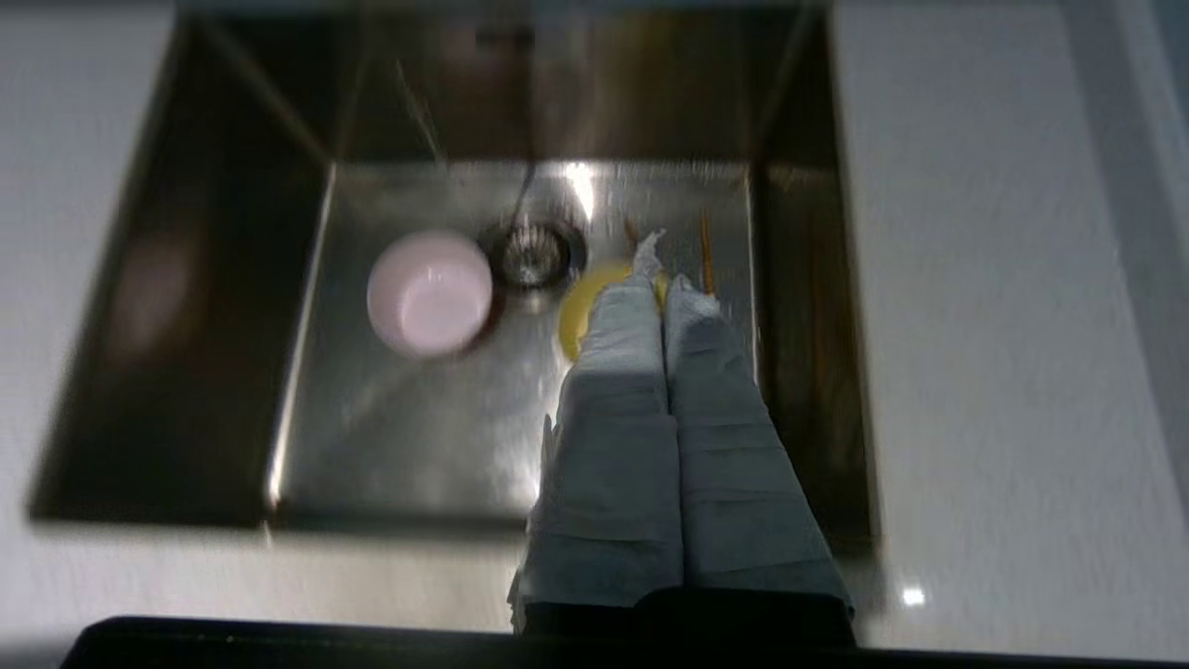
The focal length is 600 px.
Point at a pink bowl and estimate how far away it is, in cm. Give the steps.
Location: (431, 272)
Endpoints: (429, 231), (429, 356)
Span in pixels = 356 − 231 = 125 px
True span ≈ 12.6 cm
Distance from the camera = focal length × true span ÷ span in pixels = 600 × 12.6 ÷ 125 = 60.5 cm
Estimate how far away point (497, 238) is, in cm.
63.5
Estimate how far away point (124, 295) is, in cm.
42.9
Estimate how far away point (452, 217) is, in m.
0.648
